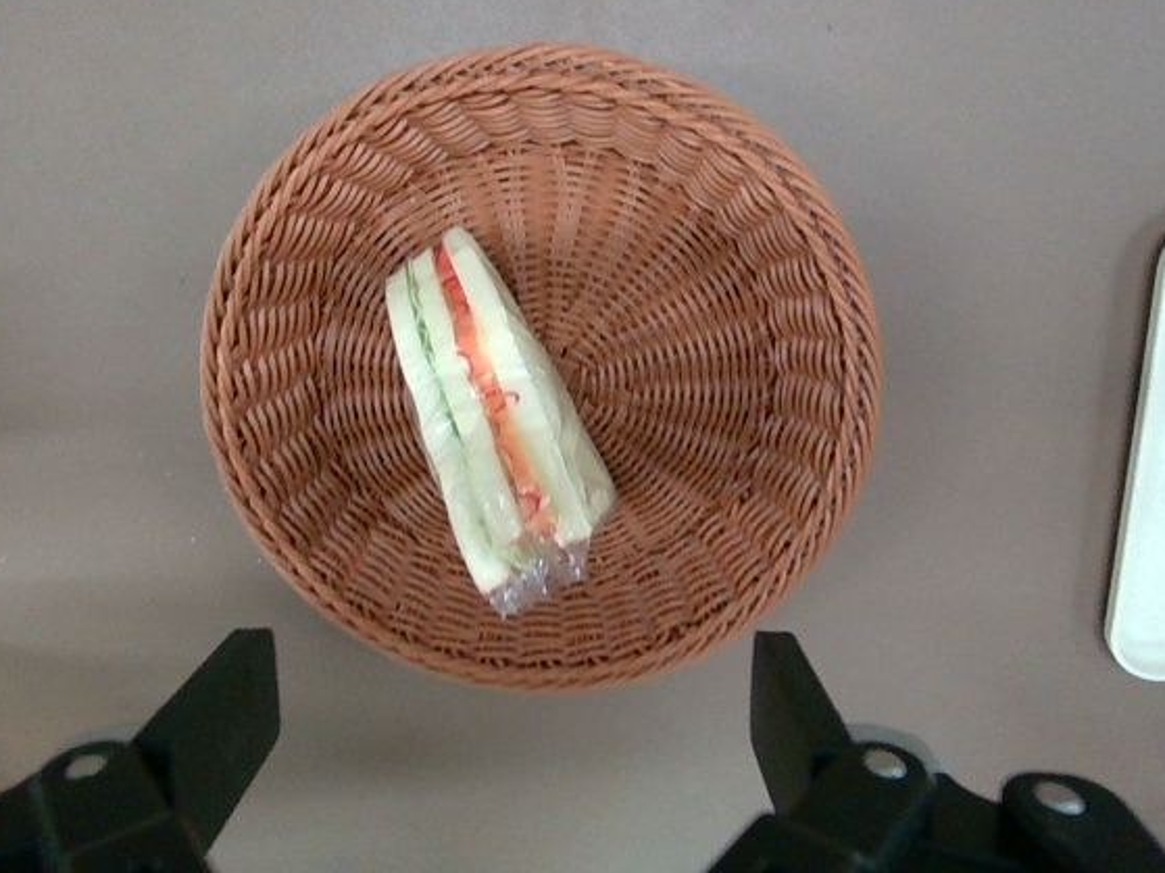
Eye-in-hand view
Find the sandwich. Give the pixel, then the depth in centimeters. column 494, row 405, 31.0 cm
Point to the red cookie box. I can't spot any red cookie box.
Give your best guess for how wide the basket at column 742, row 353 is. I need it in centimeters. Approximately 28.9 cm.
